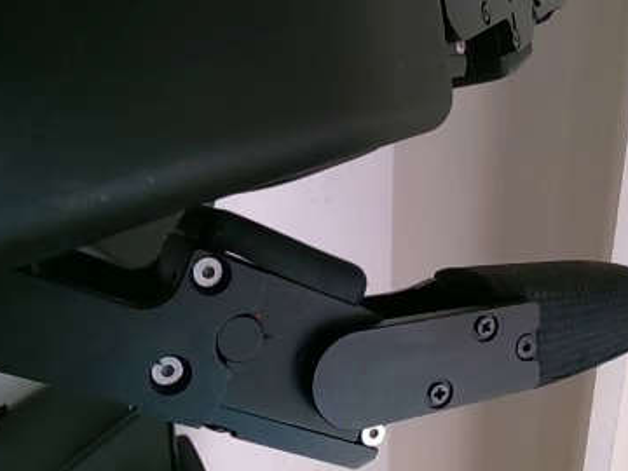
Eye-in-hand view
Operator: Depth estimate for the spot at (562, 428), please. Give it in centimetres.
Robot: 54.1 centimetres
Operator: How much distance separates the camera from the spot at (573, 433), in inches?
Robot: 20.9 inches
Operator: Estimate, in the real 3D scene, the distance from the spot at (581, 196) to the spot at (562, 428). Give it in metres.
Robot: 0.206 metres
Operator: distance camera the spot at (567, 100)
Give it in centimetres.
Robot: 57.7 centimetres
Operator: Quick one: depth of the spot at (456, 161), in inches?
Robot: 24.3 inches
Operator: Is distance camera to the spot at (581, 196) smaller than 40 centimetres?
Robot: no
